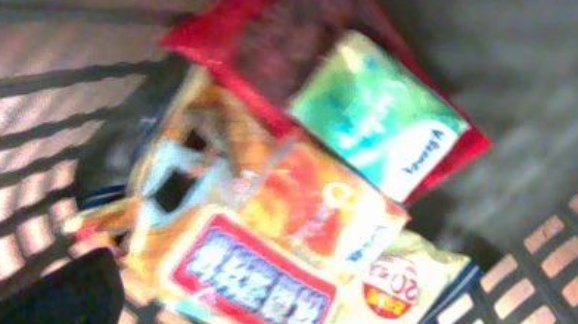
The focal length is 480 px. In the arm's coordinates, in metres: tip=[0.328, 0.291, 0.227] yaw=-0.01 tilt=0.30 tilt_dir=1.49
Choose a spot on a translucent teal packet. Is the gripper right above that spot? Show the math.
Translucent teal packet: pixel (379, 118)
Going straight down, the gripper lands at: (352, 129)
Error right in the picture ≈ 0.013 m
Error up in the picture ≈ 0.005 m
Picture right, in the arm's axes = (cos(yaw), sin(yaw)) = (cos(-0.01), sin(-0.01)) = (1.000, -0.010)
Picture up, in the arm's axes = (-sin(yaw), cos(yaw)) = (0.010, 1.000)
Move = error right * picture right + error up * picture up = 0.013 * (1.000, -0.010) + 0.005 * (0.010, 1.000) = (0.013, 0.005) m
Target = tip + move = (0.328, 0.291) + (0.013, 0.005) = (0.341, 0.296) m
Length of the move = sqrt(0.013^2 + 0.005^2) = 0.014 m
Lined up (within 0.02 m)? 0.014 < 0.02, so yes
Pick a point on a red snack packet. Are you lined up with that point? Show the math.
Red snack packet: pixel (261, 37)
Going straight down, the gripper lands at: (352, 129)
Error right in the picture ≈ -0.045 m
Error up in the picture ≈ 0.043 m
Picture right, in the arm's axes = (cos(yaw), sin(yaw)) = (cos(-0.01), sin(-0.01)) = (1.000, -0.010)
Picture up, in the arm's axes = (-sin(yaw), cos(yaw)) = (0.010, 1.000)
Move = error right * picture right + error up * picture up = -0.045 * (1.000, -0.010) + 0.043 * (0.010, 1.000) = (-0.045, 0.043) m
Target = tip + move = (0.328, 0.291) + (-0.045, 0.043) = (0.283, 0.334) m
Length of the move = sqrt((-0.045)^2 + 0.043^2) = 0.062 m
Lined up (within 0.02 m)? 0.062 >= 0.02, so no
